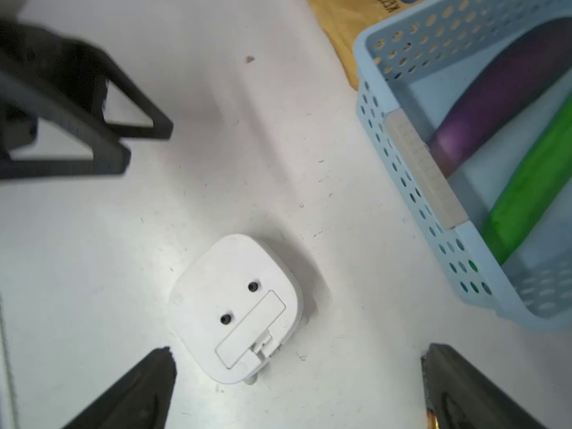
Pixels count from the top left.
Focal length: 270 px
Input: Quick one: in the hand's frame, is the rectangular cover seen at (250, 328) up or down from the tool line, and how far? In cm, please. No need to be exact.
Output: down by 8
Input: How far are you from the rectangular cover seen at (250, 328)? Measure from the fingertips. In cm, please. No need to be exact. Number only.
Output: 11
